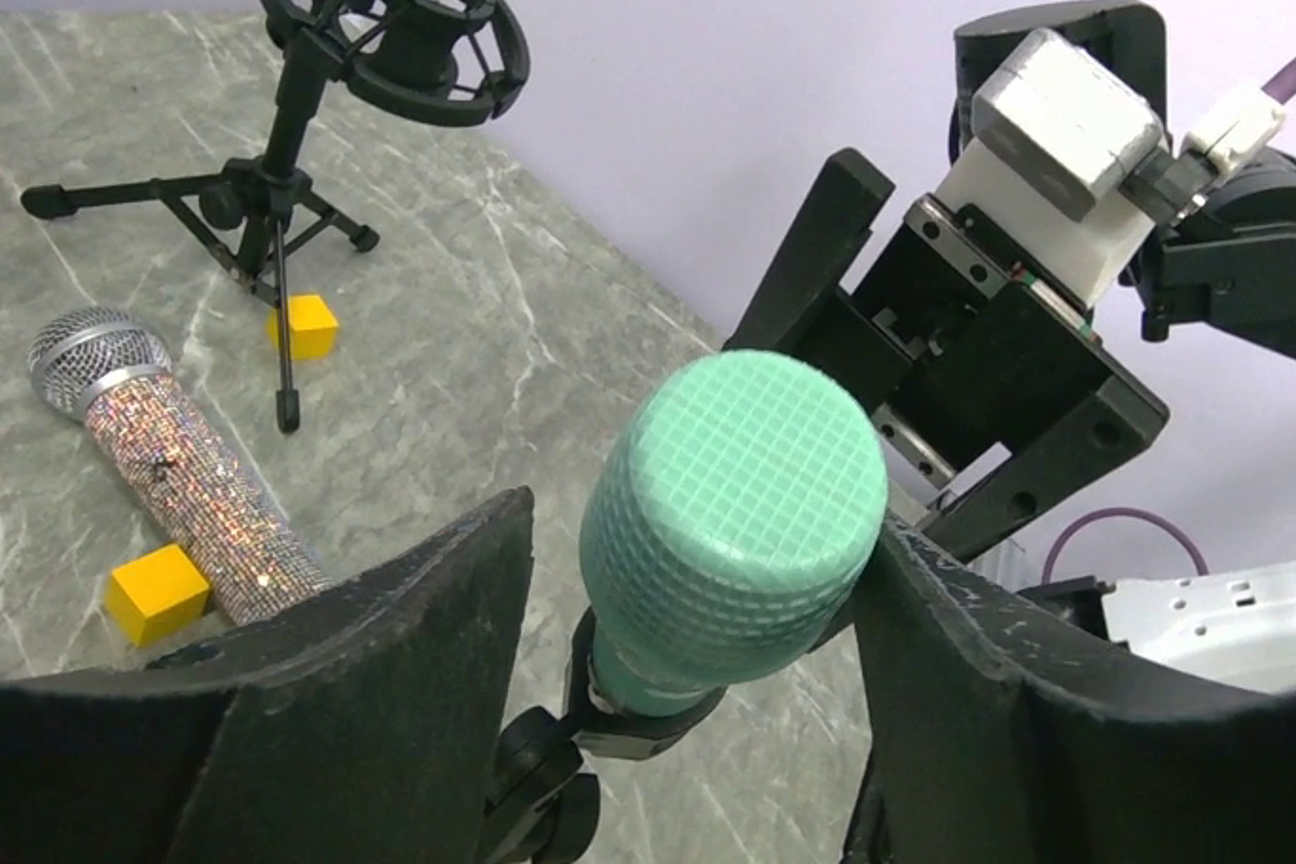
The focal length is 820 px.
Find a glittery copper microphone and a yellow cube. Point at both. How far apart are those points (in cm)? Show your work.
Glittery copper microphone: at (97, 357), depth ≈ 34.0 cm
Yellow cube: at (160, 590), depth ≈ 31.5 cm
Offset in the image plane ≈ 10.2 cm
Depth offset = 34.0 - 31.5 = 2.5 cm
Total distance = √(offset in the image plane² + depth offset²) = √(10.2² + 2.5²) = 10.5 cm
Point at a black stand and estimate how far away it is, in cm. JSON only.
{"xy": [249, 196], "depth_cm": 40.9}
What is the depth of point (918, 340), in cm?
28.8
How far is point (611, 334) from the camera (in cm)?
63.7
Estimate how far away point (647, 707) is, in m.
0.193
